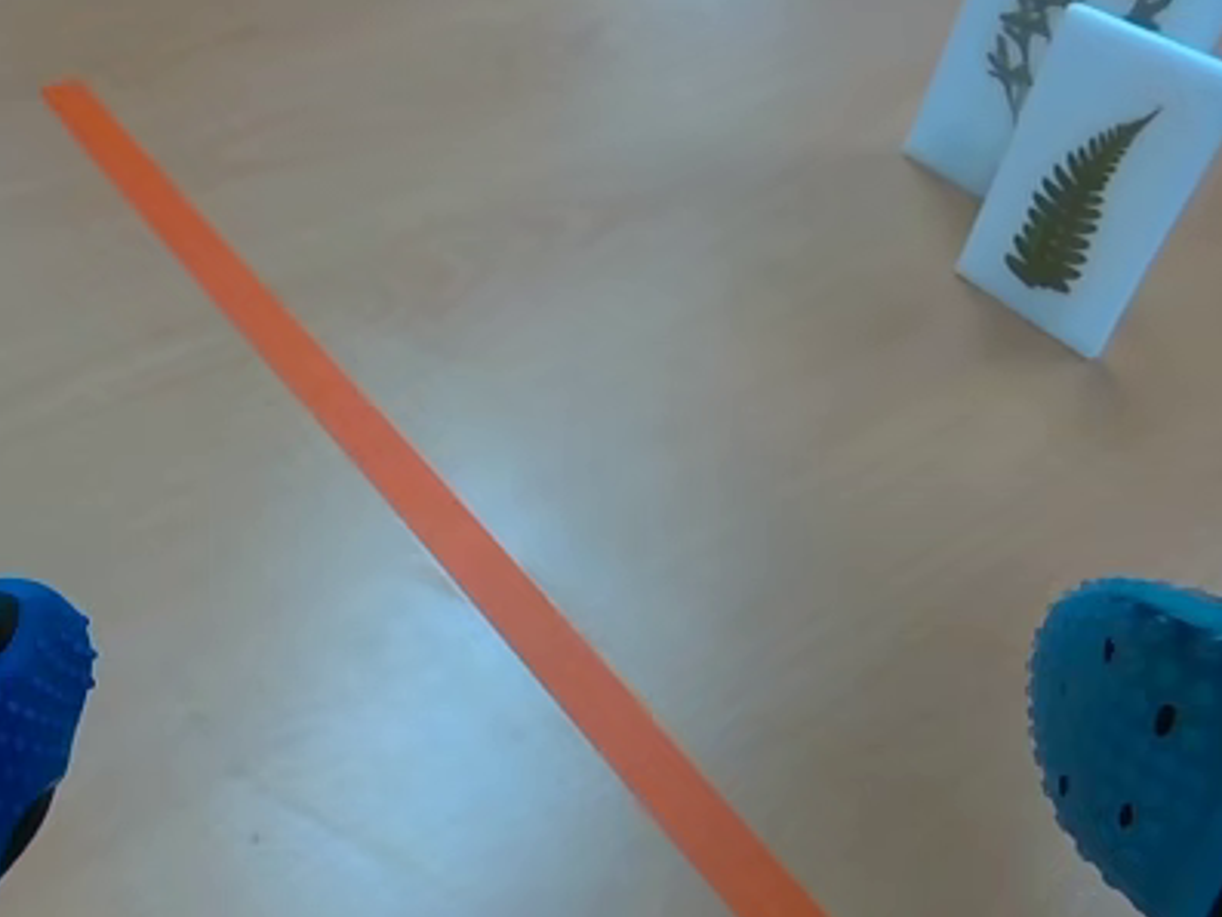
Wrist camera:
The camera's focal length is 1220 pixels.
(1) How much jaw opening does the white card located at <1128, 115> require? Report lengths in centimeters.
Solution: 6.2
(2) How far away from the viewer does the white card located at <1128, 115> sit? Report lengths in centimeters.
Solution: 39.8
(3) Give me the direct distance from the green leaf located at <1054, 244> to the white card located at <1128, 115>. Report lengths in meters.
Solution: 0.053
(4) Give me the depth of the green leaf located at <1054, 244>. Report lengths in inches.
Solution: 17.3
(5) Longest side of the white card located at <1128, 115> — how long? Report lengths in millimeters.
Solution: 103
